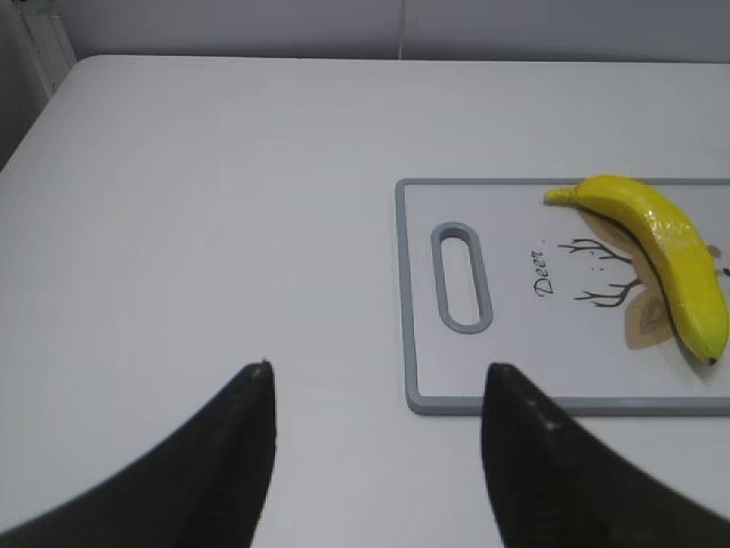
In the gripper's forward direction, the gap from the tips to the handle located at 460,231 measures 35.1 centimetres.
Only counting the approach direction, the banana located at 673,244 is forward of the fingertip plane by 29.5 centimetres.
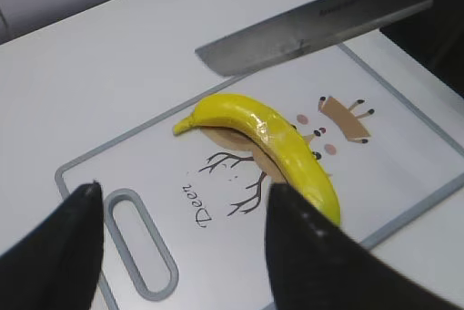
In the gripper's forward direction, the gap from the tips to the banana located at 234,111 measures 31.7 centimetres.
